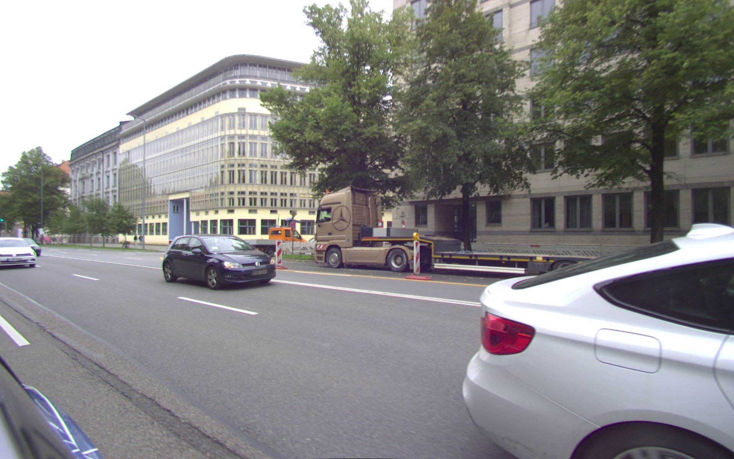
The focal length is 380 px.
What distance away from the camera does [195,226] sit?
2409 inches

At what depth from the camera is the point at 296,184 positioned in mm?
49832

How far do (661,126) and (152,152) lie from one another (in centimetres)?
6714

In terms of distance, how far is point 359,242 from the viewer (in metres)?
18.6

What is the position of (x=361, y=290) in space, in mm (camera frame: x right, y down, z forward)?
(16, 1645, 10372)

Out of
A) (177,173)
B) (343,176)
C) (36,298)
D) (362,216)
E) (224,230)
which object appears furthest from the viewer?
(177,173)

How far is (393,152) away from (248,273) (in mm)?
11777

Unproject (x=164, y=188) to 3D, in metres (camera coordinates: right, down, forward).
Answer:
(-30.51, -6.03, 59.22)

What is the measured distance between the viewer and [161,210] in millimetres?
60168

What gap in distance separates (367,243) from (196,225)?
141 feet

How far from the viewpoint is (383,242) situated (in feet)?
53.7

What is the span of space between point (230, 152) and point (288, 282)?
4511 cm

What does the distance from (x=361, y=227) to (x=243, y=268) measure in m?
8.45

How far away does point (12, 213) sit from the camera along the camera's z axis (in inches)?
2969

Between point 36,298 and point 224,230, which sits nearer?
point 36,298

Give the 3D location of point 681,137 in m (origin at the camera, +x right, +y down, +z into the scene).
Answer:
(16.39, -4.49, 19.54)

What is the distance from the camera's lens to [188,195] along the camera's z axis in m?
54.1

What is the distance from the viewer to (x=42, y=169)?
7807 cm

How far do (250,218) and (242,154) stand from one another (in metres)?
7.87

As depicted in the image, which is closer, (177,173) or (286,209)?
(286,209)

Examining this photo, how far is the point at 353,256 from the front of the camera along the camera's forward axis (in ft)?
57.0

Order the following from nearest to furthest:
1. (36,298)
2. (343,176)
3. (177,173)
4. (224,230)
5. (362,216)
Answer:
(36,298)
(362,216)
(343,176)
(224,230)
(177,173)

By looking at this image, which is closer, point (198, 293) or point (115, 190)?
point (198, 293)
